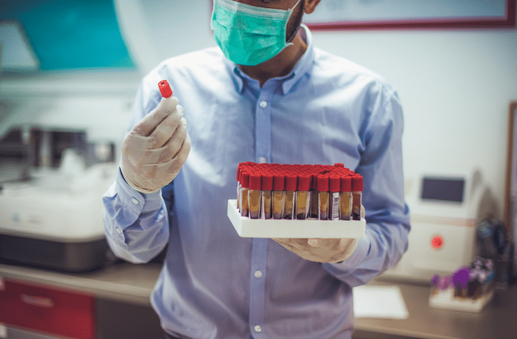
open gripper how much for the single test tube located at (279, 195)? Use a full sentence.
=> The single test tube located at (279, 195) has a width of 1.8 cm.
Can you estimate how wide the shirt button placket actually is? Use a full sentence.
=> The real-world width of the shirt button placket is close to 3.0 cm.
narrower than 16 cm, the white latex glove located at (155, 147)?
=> yes
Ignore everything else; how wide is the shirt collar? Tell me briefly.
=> Width-wise, the shirt collar comes in at 16.6 cm.
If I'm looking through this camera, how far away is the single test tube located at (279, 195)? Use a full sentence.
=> In camera coordinates, the single test tube located at (279, 195) has a depth of 82.3 cm.
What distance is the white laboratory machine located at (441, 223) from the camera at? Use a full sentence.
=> From where the picture was taken, the white laboratory machine located at (441, 223) is about 154.8 cm away.
